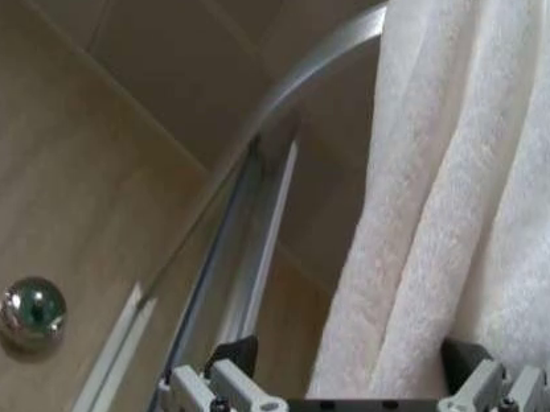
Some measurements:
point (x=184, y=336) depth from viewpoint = 39 cm
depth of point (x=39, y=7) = 102 cm
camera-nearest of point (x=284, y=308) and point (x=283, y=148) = point (x=283, y=148)
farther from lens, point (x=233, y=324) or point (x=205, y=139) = point (x=205, y=139)
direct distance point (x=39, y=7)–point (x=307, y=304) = 80 cm
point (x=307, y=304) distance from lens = 112 cm
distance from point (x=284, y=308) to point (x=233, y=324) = 72 cm
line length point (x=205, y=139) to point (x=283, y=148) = 53 cm
